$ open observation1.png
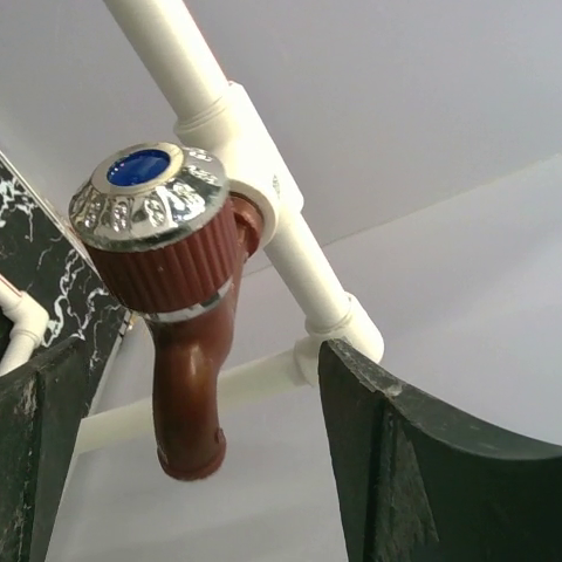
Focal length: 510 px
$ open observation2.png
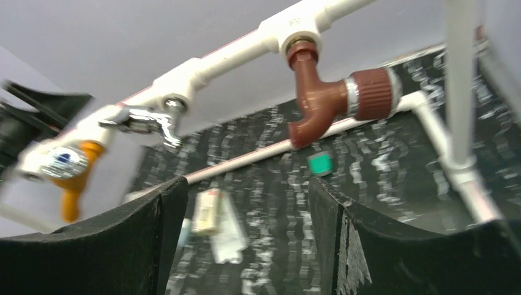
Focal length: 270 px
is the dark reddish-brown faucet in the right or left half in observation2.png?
right

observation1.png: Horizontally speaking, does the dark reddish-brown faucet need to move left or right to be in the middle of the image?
right

